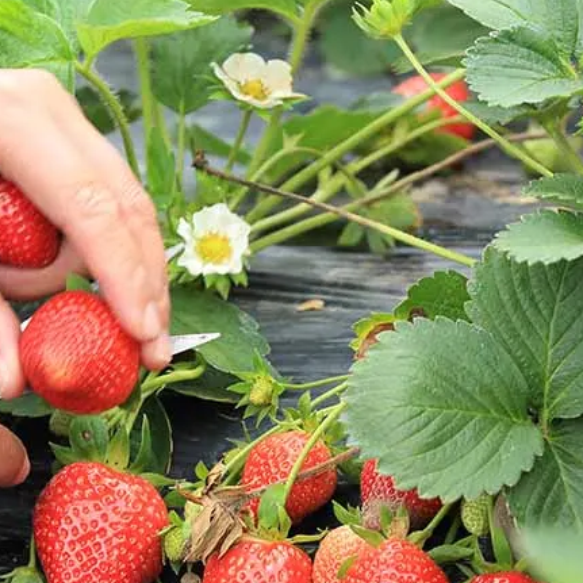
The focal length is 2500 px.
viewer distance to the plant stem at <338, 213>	71.2 centimeters
